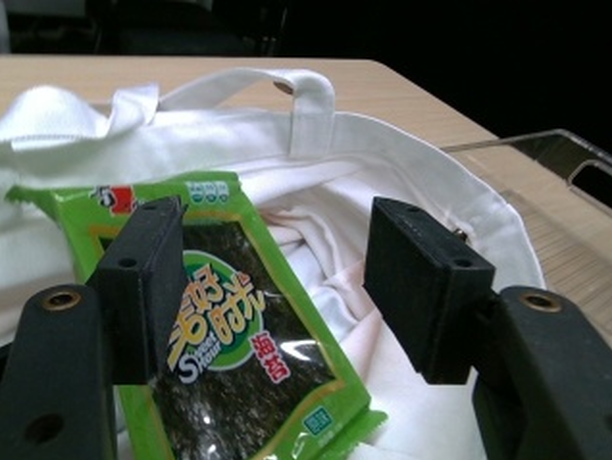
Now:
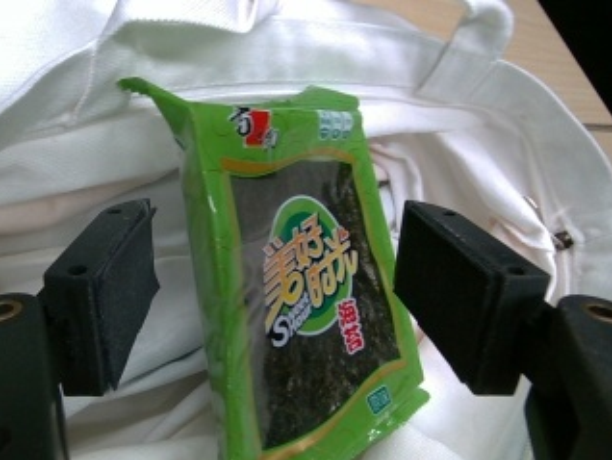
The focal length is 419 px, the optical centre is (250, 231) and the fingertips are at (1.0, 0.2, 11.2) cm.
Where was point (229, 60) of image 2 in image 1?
[111, 167]
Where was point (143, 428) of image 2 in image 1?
out of view
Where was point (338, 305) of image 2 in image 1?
[251, 339]
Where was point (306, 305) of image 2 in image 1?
[214, 342]
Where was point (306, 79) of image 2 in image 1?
[187, 169]
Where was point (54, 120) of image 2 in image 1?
out of view
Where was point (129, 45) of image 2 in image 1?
[9, 167]
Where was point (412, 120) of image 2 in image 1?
[294, 179]
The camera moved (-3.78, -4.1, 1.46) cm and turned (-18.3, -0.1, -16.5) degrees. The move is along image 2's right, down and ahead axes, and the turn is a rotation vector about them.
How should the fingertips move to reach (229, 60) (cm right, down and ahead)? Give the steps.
Match in image 1: (111, 167)
Lens distortion: small
Without the rotation = (111, 167) rotated by (18.3, 0.1, 16.5) degrees = (142, -24)
Shift in x = 142 - 229 = -87 px
Pixels from centre = 142 - 250 = -108 px
Depth = (focal length * move right - pixels from centre * move ahead) / shift = (419 * (-3.78) - (-108) * 1.46) / (-87) = (-1583.82 - (-157.68)) / (-87) = -1426.14 / (-87) = 16.4 cm
Right of the camera = (x - centre x) * depth / focal length = (229 - 250) * 16.4 / 419 = -0.8 cm
Down from the camera = (y - centre y) * depth / focal length = (60 - 231) * 16.4 / 419 = -6.7 cm
From the fingertips = (right, down, depth) - fingertips = (-0.8, -6.7, 16.4) - (1.0, 0.2, 11.2) = (-1.8, -6.9, 5.2) cm
Would the fingertips close on that exact spot? no
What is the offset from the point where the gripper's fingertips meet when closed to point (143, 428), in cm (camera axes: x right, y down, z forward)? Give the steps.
Match in image 1: out of view, so can't triangulate
Estimated depth ≈ 15.4 cm
Right of the camera = (x - centre x) * depth / focal length = (143 - 250) * 15.4 / 419 = -3.9 cm
Down from the camera = (y - centre y) * depth / focal length = (428 - 231) * 15.4 / 419 = 7.2 cm
From the fingertips = (right, down, depth) - fingertips = (-3.9, 7.2, 15.4) - (1.0, 0.2, 11.2) = (-4.9, 7.0, 4.2) cm
Would the fingertips close on that exact spot? no
